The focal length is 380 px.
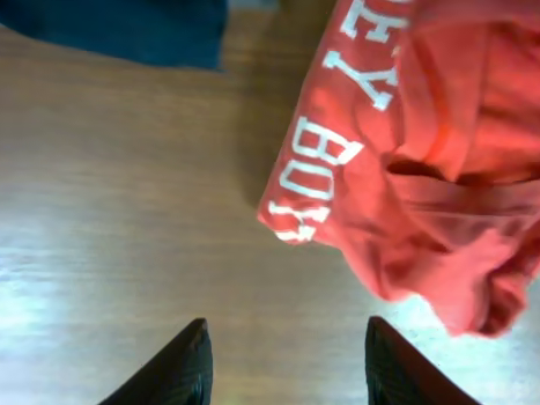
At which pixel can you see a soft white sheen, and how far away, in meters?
(26, 284), 0.268 meters

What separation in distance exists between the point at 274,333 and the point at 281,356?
0.080 feet

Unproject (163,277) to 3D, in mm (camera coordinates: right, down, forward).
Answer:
(-75, 53, 270)

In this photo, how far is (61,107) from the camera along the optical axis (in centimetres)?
22.7

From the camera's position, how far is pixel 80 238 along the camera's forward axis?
0.844 feet

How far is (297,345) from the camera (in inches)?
11.72

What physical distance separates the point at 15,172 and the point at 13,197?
0.017 meters

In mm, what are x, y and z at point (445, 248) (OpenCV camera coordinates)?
(99, 26, 205)

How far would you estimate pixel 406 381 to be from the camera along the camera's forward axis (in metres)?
0.063

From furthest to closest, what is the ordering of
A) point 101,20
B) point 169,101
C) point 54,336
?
1. point 54,336
2. point 169,101
3. point 101,20

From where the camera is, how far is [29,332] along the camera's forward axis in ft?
0.927

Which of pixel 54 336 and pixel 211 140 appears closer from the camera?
pixel 211 140

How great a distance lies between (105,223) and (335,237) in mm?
151

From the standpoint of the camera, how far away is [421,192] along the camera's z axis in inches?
8.14

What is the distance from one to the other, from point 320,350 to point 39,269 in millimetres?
215

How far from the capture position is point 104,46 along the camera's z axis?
165mm

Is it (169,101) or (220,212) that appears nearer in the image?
(169,101)

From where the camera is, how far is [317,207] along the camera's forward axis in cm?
21.9
